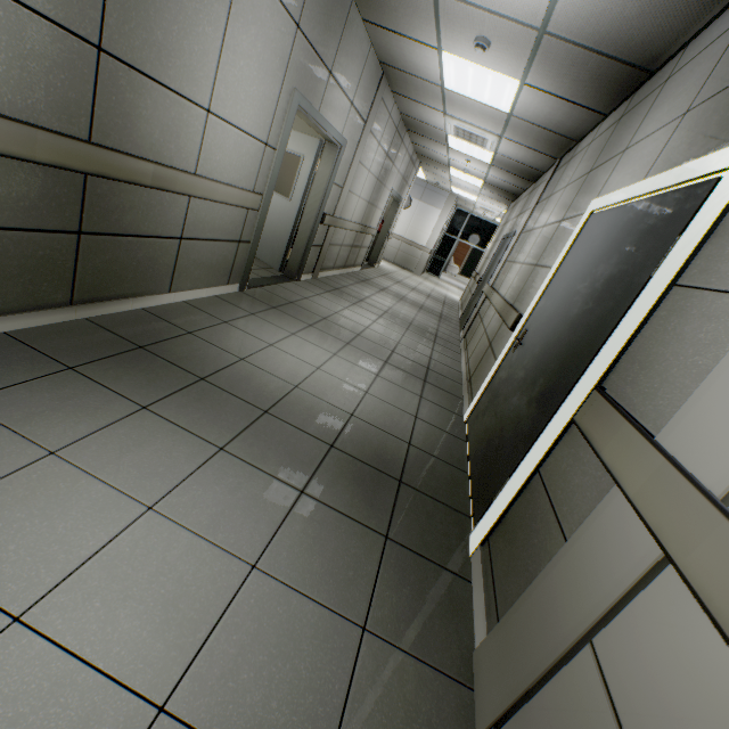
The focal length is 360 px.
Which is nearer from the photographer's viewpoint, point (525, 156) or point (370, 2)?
point (370, 2)

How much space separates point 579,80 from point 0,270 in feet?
16.1

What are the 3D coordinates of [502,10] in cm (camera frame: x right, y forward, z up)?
(116, 307, 298)

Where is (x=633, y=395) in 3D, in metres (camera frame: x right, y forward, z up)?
(1.01, 1.36, -0.12)

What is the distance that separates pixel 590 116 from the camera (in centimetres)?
410

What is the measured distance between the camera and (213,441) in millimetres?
2016

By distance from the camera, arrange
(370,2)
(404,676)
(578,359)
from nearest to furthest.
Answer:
(404,676)
(578,359)
(370,2)

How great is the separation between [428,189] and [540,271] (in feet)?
39.5

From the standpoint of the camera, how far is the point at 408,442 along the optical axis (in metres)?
2.84

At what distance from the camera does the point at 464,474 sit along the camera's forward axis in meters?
2.75

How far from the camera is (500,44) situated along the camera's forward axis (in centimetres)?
354

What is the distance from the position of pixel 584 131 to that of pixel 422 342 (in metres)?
3.35

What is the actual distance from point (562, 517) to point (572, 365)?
0.85m

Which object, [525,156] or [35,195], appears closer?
[35,195]

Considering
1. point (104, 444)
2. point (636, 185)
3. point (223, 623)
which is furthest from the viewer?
point (636, 185)

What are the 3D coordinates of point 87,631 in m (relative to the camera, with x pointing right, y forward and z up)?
(-0.84, 1.10, -0.81)

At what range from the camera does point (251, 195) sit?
3.70m

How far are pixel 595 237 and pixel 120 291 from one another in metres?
3.50

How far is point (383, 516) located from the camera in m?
2.02

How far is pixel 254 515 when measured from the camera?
1.70 m

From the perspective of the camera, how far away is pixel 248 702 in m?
1.10

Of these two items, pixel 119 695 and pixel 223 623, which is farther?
pixel 223 623

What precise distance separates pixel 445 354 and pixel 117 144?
14.9 feet
